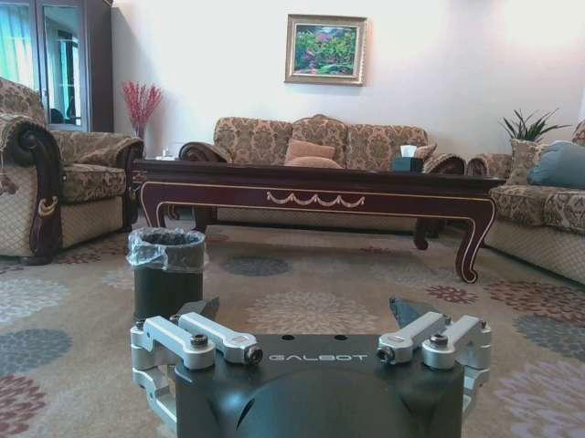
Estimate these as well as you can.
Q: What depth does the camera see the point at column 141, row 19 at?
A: That's 12.0 ft.
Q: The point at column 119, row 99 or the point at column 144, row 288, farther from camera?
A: The point at column 119, row 99 is deeper.
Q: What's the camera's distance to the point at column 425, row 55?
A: 11.8 ft from the camera.
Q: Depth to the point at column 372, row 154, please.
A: Looks like 11.2 ft.
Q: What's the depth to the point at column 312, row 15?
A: That's 11.7 ft.
